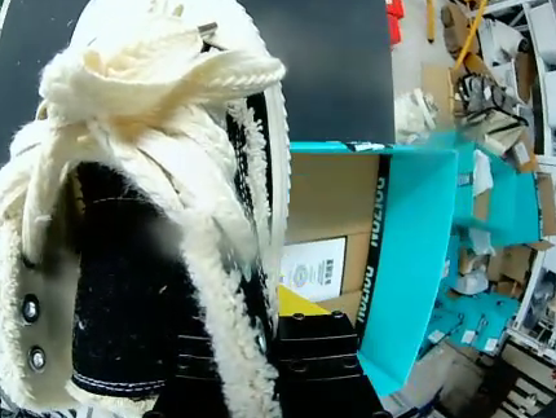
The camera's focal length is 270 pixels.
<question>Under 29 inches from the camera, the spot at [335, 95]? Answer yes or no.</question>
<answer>yes</answer>
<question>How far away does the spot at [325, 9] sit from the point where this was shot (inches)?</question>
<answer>around 13.8 inches</answer>
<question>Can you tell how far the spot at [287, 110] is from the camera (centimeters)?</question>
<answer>around 36.7 centimeters</answer>
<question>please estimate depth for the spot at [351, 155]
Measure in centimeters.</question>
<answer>around 40.9 centimeters</answer>
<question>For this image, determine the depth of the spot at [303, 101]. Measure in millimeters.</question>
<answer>around 370 millimeters</answer>
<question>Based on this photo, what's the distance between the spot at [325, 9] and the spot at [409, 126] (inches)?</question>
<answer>around 45.0 inches</answer>
